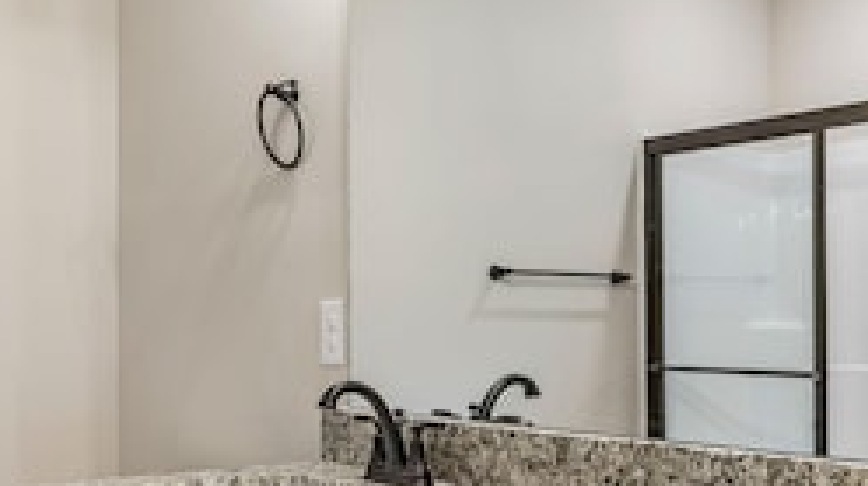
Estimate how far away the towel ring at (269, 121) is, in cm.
213.2
